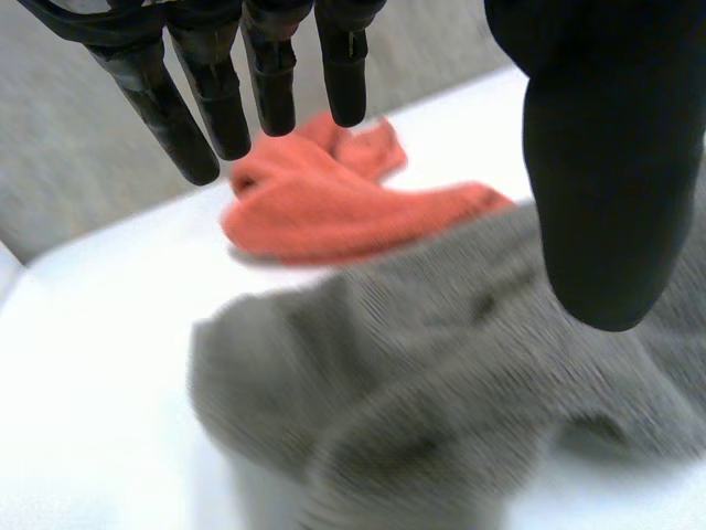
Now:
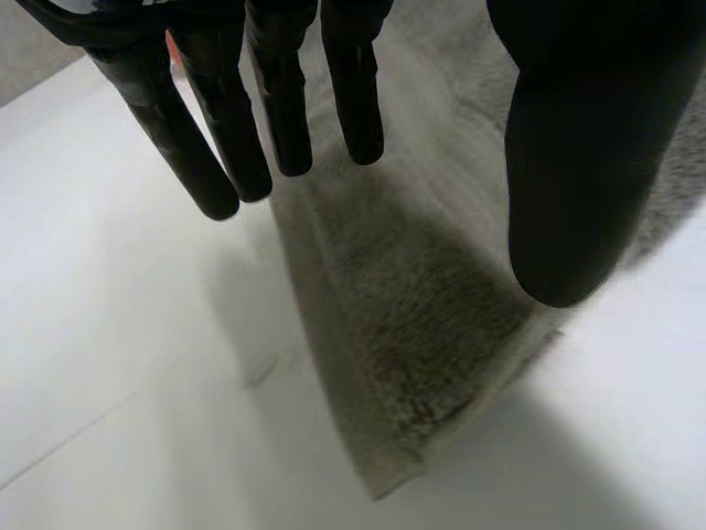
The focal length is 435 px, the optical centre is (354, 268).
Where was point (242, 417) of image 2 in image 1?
out of view
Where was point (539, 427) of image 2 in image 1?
out of view
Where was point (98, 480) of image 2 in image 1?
out of view
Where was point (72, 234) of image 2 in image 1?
[120, 398]
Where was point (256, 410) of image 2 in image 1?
out of view
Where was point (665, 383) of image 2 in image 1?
out of view
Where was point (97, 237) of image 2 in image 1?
[139, 411]
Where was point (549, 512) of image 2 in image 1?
out of view
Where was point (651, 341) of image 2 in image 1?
out of view
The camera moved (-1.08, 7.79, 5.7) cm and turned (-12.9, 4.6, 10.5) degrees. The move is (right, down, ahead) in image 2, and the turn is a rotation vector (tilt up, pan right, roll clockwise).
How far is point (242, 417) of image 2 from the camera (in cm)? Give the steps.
Match in image 1: out of view, so can't triangulate
Depth ≈ 14.6 cm
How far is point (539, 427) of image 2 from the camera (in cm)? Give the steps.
Match in image 1: out of view, so can't triangulate
Depth ≈ 11.6 cm
